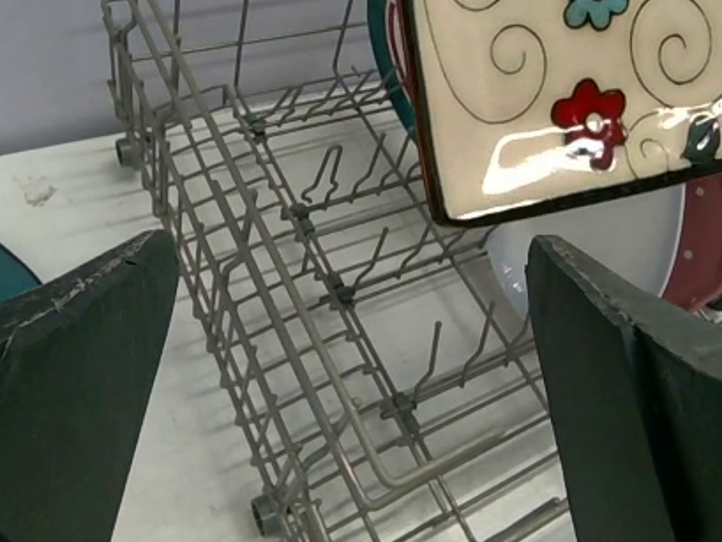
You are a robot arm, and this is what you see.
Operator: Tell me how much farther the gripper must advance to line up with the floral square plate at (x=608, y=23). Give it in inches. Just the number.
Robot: 6.3
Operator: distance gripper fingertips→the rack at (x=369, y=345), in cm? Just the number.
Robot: 42.8
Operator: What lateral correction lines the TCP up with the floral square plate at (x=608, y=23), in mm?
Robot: right by 107
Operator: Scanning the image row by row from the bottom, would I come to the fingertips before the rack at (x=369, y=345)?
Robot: no
